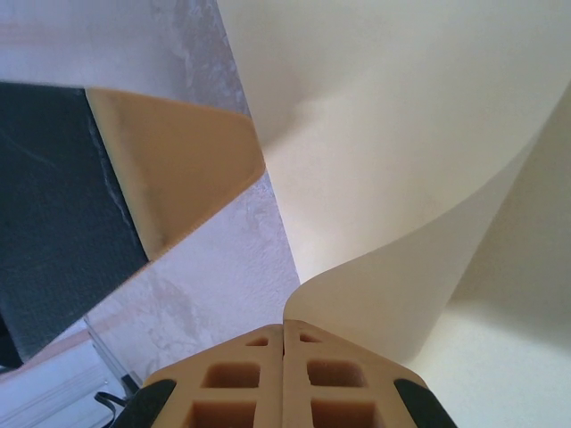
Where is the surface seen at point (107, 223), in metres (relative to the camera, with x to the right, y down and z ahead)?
(-0.035, 0.002, 0.069)

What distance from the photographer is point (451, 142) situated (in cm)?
8.2

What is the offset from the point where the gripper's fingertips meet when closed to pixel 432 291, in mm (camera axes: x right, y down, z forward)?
(40, -12, 3)

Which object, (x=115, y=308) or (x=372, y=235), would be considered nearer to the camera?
(x=372, y=235)

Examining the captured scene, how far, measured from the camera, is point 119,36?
188 mm

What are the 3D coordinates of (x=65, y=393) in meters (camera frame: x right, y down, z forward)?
(-0.407, 0.340, 0.651)

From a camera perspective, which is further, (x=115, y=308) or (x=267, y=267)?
(x=115, y=308)

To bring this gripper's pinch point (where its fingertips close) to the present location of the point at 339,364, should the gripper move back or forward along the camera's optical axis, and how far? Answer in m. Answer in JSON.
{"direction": "back", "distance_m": 0.022}

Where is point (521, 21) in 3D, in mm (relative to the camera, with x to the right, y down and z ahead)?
(45, -36, 66)

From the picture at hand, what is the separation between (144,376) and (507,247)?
0.46m

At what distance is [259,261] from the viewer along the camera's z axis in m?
0.16

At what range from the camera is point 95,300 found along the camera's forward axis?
2.81 inches

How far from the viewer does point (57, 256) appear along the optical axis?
0.226ft

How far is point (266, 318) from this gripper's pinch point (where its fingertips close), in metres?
0.08

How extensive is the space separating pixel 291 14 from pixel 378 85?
36mm

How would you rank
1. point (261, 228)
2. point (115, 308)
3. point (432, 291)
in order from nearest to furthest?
point (432, 291)
point (261, 228)
point (115, 308)

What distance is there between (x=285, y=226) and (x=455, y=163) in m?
0.07

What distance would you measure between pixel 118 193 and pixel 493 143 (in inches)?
3.10

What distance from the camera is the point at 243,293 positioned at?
17.7 cm

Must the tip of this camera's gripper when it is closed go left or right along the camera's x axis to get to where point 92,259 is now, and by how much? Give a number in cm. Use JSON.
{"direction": "left", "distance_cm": 3.9}

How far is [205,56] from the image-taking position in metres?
0.14

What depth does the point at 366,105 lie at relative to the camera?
95 mm

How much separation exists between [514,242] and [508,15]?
4.7cm

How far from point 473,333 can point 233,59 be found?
0.384 feet

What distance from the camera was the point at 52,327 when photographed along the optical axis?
0.07m

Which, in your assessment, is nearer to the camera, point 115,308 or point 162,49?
point 162,49

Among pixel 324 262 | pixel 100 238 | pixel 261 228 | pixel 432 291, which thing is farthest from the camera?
pixel 261 228
